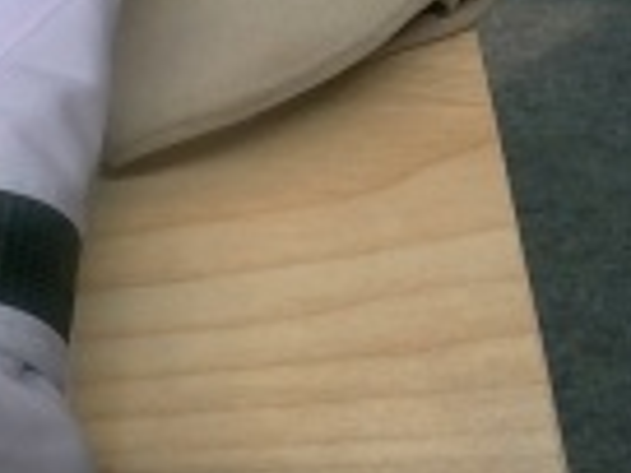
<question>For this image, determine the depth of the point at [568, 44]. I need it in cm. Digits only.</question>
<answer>122.6</answer>
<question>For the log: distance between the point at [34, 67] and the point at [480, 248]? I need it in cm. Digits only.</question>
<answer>7.3</answer>
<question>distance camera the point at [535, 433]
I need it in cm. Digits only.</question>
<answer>13.8</answer>
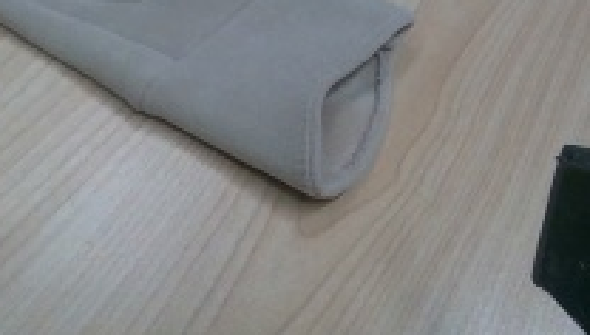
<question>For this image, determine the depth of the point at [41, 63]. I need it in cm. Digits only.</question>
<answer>17.8</answer>
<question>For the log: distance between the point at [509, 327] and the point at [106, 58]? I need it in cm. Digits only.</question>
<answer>12.9</answer>
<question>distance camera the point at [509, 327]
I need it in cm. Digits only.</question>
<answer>14.8</answer>
